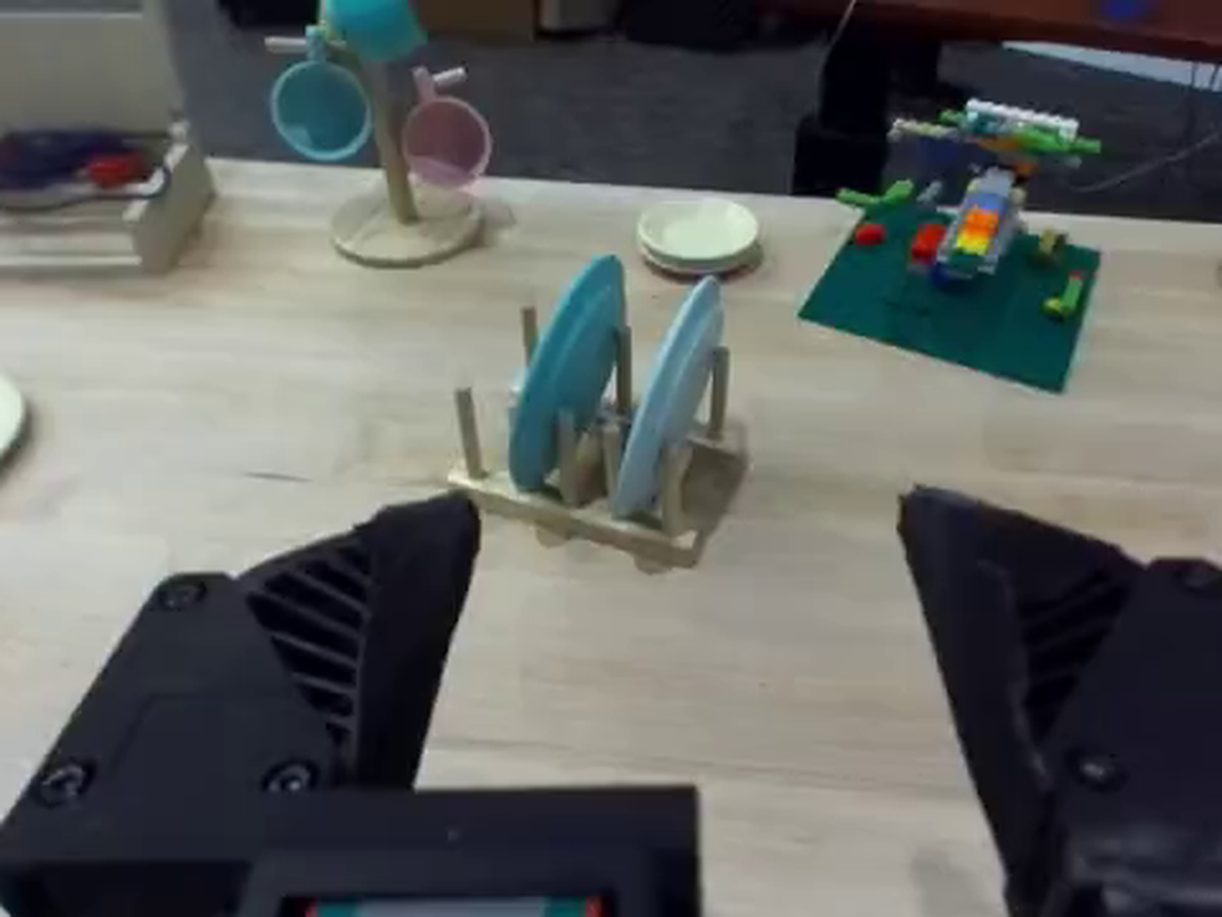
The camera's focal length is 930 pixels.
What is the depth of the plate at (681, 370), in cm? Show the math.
Actual size ≈ 11.0 cm
Edges: (629, 515), (715, 278)
Size in pixels = sqrt((715 - 629)^2 + (515 - 278)^2) = 252 px
Depth = focal length * actual size / size in pixels = 930 * 11.0 / 252 = 40.6 cm
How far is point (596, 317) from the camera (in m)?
0.403
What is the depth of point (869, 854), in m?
0.343
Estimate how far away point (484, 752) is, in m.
0.367
